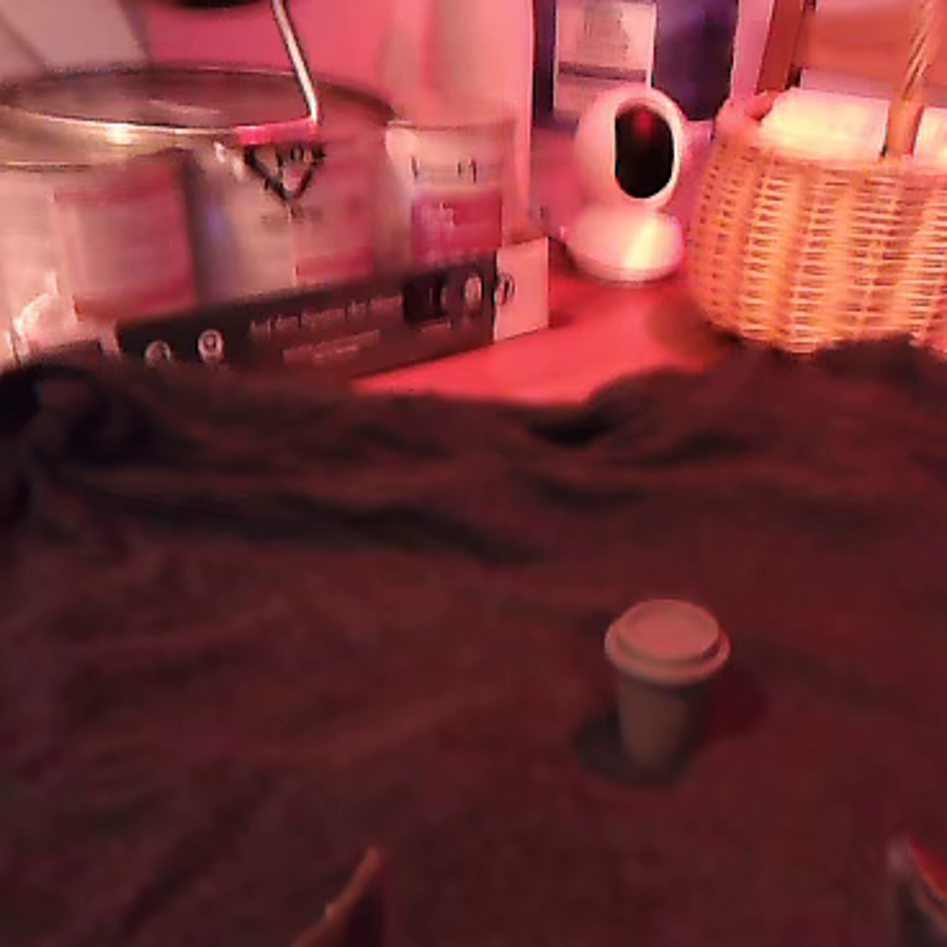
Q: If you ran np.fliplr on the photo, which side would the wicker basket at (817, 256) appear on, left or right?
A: left
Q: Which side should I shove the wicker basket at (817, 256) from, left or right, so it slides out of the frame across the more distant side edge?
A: right
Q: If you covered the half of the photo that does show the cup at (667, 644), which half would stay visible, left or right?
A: left
